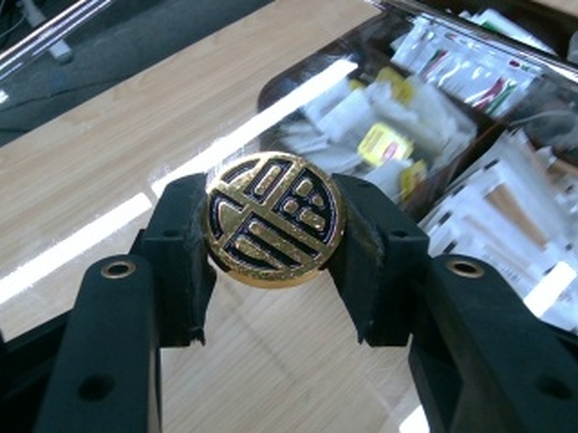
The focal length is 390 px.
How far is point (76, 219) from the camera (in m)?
0.304
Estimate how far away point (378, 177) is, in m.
0.246
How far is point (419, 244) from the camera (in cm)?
7.4
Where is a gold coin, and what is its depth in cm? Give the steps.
Location: (273, 221)
Opposite edges: (205, 220), (344, 220)
Size in the image = 344 − 205 = 139 px
Physical size ≈ 3.3 cm
Distance = focal length × physical size ÷ size in the image = 390 × 3.3 ÷ 139 = 9.3 cm
